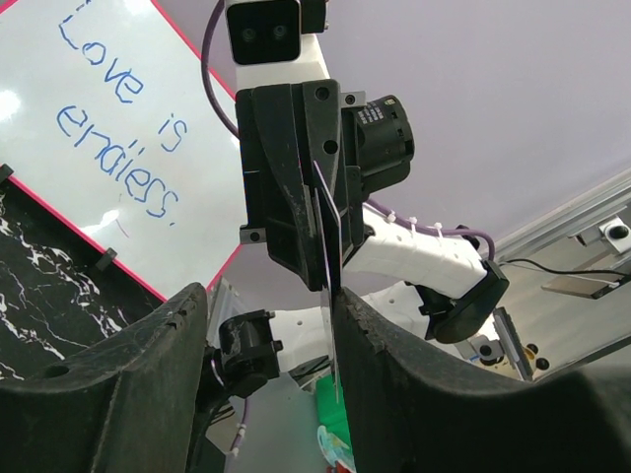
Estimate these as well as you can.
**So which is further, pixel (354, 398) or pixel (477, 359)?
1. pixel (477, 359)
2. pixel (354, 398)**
1

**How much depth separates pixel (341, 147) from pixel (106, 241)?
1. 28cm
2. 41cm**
1

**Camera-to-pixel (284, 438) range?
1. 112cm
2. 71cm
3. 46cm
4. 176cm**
2

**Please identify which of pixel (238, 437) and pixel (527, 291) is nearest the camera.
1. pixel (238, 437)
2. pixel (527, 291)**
1

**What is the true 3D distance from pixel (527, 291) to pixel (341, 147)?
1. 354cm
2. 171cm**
1

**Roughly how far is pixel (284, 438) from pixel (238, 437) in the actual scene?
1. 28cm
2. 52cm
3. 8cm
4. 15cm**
4

